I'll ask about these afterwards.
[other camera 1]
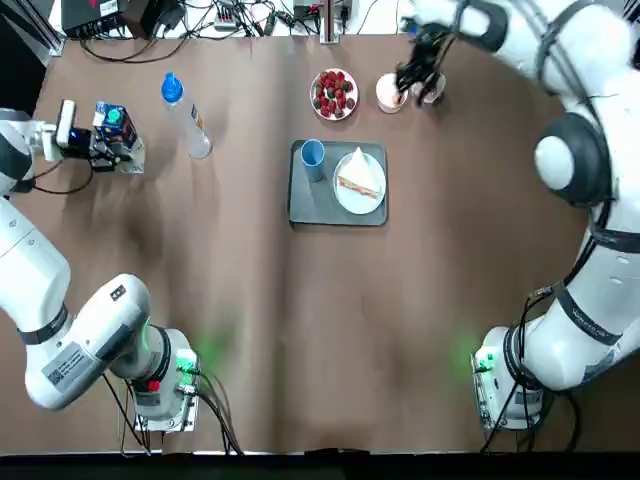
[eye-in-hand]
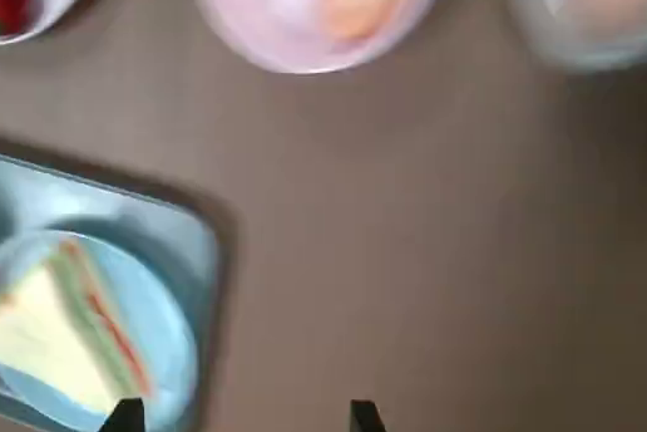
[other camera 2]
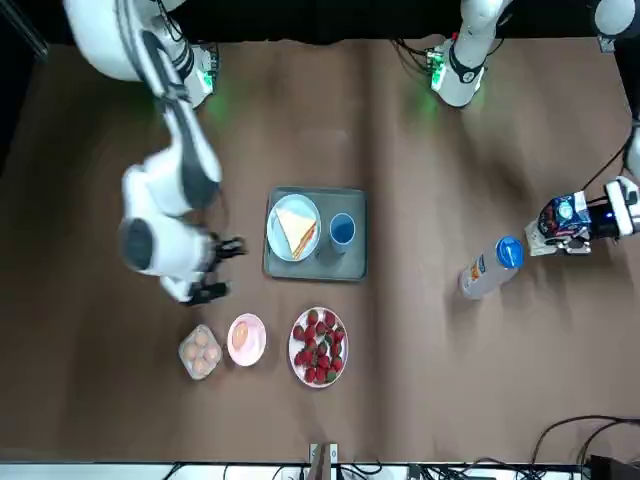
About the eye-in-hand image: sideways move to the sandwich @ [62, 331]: Left: 13.6 centimeters.
